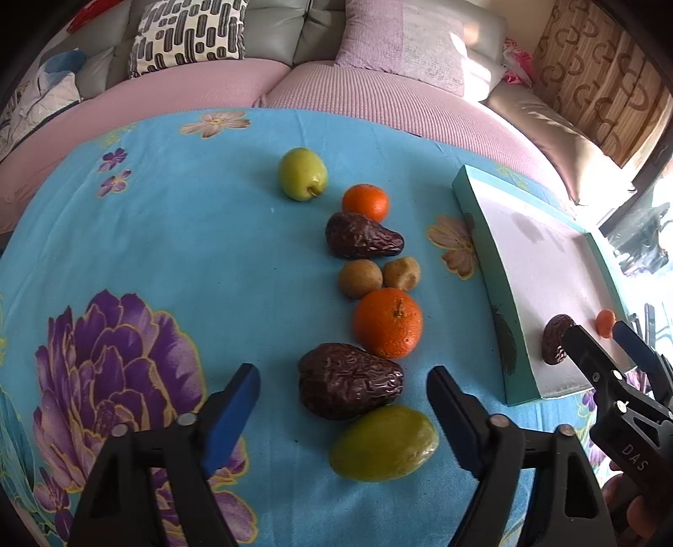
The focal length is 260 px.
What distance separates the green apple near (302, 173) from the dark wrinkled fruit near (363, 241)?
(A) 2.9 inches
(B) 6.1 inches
(A)
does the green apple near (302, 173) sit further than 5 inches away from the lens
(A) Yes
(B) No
(A)
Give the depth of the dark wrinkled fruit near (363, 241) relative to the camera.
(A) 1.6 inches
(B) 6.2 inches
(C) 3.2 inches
(B)
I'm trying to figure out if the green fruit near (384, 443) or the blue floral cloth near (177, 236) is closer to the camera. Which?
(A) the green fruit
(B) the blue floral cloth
(A)
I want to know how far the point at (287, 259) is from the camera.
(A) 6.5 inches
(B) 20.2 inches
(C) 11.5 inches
(A)
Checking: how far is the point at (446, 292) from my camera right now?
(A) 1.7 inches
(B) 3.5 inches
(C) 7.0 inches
(C)
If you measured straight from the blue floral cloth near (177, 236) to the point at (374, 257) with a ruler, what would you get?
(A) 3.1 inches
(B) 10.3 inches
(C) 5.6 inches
(C)
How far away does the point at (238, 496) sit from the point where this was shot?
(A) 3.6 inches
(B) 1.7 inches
(A)
